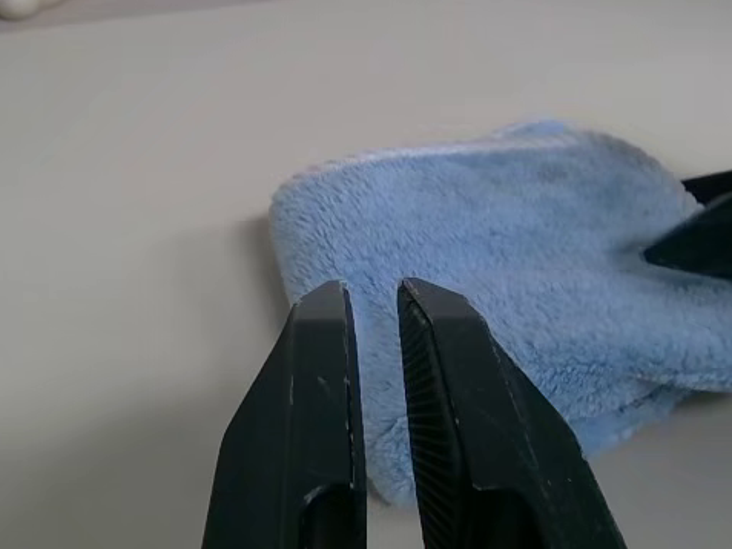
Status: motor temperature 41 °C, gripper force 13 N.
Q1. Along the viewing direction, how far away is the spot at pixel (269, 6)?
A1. 0.442 m

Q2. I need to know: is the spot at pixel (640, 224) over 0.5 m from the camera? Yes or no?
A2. no

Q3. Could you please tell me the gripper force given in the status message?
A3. 13 N

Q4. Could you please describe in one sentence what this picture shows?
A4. A fluffy light blue cloth lies on a pale surface, with dark gripper jaws in front of it and another dark, pointed object touching it at the right.

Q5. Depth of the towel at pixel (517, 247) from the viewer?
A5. 0.205 m

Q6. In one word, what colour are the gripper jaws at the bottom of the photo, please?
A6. Black

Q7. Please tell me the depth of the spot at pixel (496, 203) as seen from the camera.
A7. 0.219 m

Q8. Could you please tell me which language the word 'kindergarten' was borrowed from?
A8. It comes from German.

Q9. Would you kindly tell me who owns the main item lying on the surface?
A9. I'm afraid the photo can't tell me who owns it.

